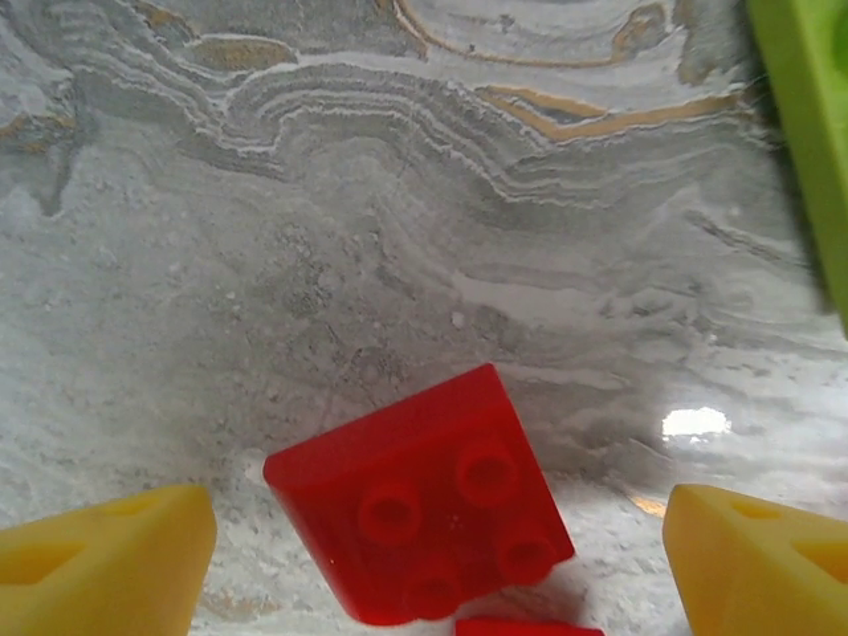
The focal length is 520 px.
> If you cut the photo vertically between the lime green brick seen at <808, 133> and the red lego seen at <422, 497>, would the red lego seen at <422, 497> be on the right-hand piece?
no
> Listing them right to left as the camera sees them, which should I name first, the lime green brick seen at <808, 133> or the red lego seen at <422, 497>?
the lime green brick
